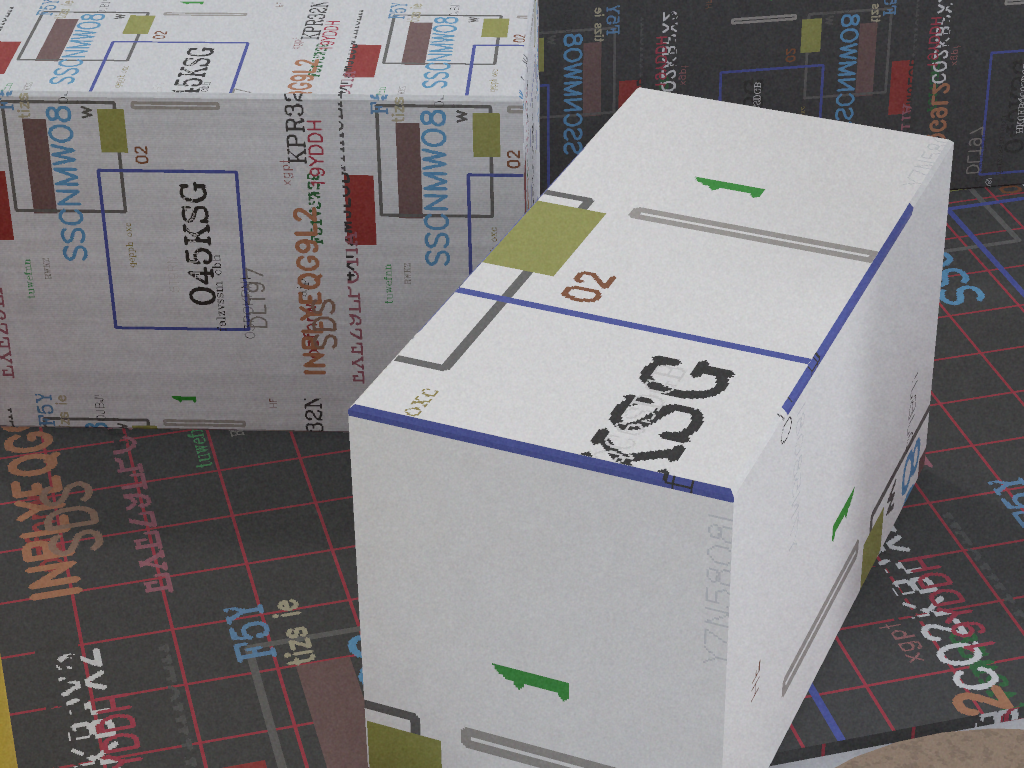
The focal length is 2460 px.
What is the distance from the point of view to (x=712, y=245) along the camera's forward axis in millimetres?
413

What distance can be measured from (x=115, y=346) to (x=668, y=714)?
16.3 centimetres

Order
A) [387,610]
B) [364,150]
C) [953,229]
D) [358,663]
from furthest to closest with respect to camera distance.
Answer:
[953,229] → [364,150] → [358,663] → [387,610]

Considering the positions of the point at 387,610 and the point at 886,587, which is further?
the point at 886,587

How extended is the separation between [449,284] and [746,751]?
0.13m

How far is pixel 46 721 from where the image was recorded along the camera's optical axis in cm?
42.2

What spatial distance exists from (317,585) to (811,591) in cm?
9.6

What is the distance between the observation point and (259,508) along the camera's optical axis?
1.559 ft

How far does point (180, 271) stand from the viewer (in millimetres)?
479

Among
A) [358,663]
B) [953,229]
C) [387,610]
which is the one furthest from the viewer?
[953,229]

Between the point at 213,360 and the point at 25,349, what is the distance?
0.04 m

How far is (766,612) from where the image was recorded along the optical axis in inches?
15.12

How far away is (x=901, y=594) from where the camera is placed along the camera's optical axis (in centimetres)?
44.9

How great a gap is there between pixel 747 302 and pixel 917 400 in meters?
0.08

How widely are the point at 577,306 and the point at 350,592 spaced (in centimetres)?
8.5

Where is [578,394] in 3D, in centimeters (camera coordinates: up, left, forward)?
(-0.2, -1.0, 37.3)

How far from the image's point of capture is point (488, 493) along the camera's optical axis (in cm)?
36.9

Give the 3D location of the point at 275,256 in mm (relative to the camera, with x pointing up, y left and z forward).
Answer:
(25, 46, 476)

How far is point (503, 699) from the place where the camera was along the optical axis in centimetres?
38.9

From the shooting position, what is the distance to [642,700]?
0.38m

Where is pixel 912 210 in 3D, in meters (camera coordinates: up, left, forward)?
(0.030, -0.069, 0.425)

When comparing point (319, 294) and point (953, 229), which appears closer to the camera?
point (319, 294)
